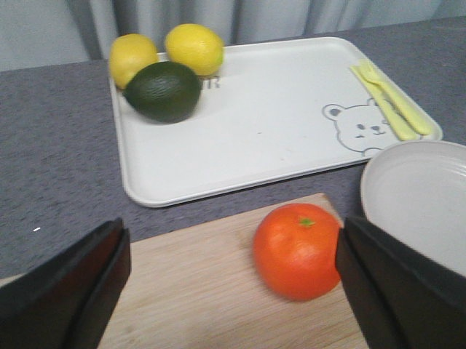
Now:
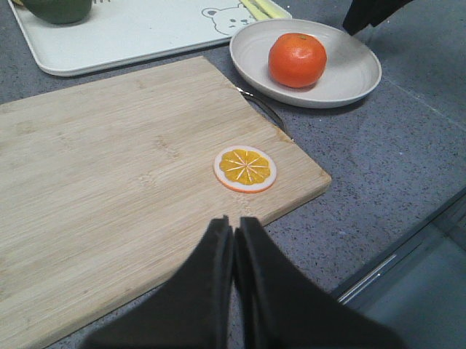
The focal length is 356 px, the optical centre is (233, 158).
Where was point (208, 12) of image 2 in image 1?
[330, 111]
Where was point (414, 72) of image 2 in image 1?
out of view
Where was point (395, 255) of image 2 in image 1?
out of view
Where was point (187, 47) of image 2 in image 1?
[303, 173]
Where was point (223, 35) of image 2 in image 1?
[347, 150]
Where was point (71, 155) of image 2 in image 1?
out of view
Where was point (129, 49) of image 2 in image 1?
[231, 166]
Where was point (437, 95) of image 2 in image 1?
out of view
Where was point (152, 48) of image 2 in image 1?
[259, 167]
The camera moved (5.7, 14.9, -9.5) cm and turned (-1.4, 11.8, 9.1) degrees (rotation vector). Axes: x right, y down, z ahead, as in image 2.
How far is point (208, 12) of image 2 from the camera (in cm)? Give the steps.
Same point in image 1: (330, 111)
Lens distortion: small
Without the rotation = (330, 111) rotated by (1.4, -11.8, -9.1) degrees = (246, 95)
Parallax in y = 95 − 12 = 83 px
Pixels from centre = 95 − 158 = -63 px
Depth = (focal length × move down − pixels from centre × move ahead) ÷ parallax = (356 × 14.9 − (-63) × (-9.5)) ÷ 83 = (5304.4 − 598.5) ÷ 83 = 4705.9 ÷ 83 = 56.7 cm
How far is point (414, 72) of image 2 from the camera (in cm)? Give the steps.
Same point in image 1: out of view, so can't triangulate
Depth ≈ 51.6 cm
